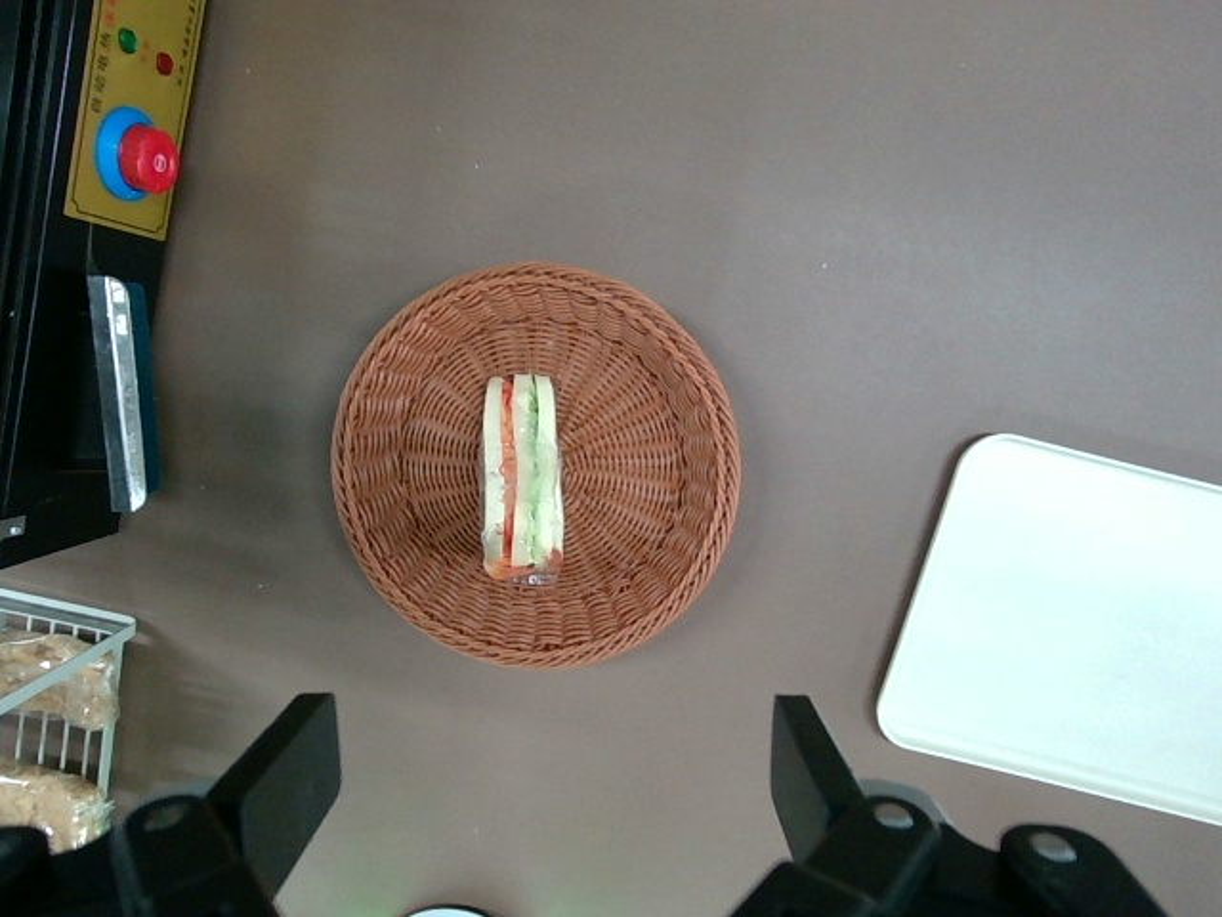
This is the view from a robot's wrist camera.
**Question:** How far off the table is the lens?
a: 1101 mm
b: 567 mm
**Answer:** b

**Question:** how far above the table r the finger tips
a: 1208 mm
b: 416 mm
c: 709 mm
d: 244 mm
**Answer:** b

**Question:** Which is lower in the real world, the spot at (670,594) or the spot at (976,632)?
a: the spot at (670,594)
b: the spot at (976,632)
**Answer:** b

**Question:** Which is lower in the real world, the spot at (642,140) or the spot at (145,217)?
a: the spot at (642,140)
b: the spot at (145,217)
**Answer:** a

